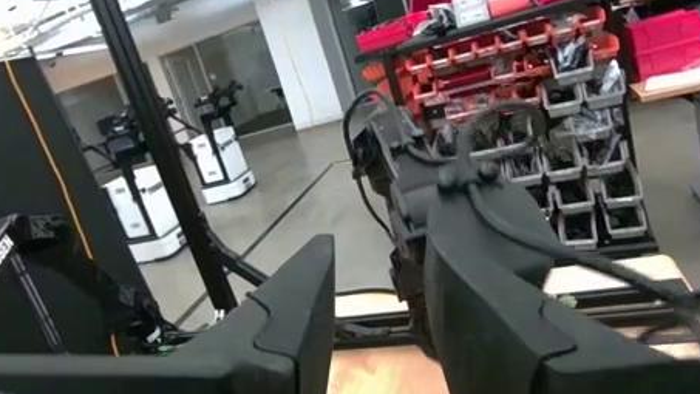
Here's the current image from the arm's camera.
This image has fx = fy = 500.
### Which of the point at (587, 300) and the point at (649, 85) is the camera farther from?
The point at (649, 85)

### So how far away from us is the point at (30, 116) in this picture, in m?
2.33 meters

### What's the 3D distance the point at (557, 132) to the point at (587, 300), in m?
1.55 meters

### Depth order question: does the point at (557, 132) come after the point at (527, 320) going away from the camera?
Yes

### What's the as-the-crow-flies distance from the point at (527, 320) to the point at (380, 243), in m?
3.27 meters

